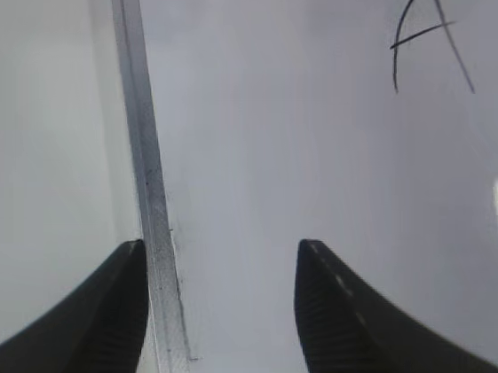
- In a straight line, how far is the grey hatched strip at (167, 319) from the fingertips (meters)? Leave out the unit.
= 0.151
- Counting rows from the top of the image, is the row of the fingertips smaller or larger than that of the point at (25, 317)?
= smaller
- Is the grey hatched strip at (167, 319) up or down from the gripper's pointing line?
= down
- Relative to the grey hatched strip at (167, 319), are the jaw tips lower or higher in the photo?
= higher
